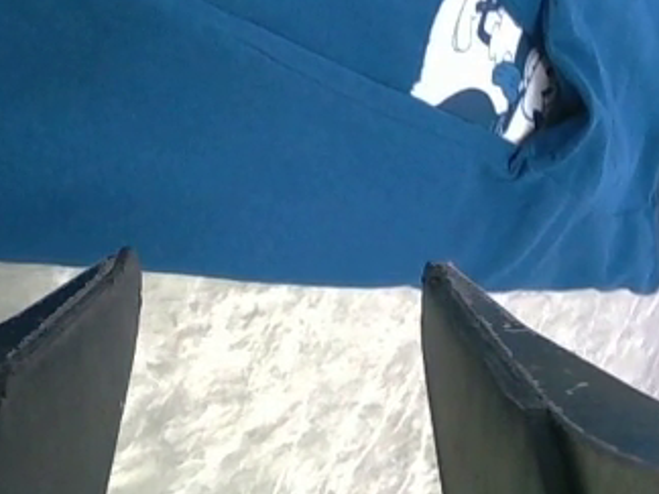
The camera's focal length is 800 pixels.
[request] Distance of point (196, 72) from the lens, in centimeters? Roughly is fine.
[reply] ~27 centimeters
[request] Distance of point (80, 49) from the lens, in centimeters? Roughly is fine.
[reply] ~24 centimeters
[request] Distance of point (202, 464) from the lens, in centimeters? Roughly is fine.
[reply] ~34 centimeters
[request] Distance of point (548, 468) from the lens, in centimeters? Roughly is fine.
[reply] ~7 centimeters
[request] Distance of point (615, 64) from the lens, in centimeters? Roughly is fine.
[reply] ~48 centimeters
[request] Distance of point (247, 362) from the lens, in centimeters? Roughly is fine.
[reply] ~34 centimeters
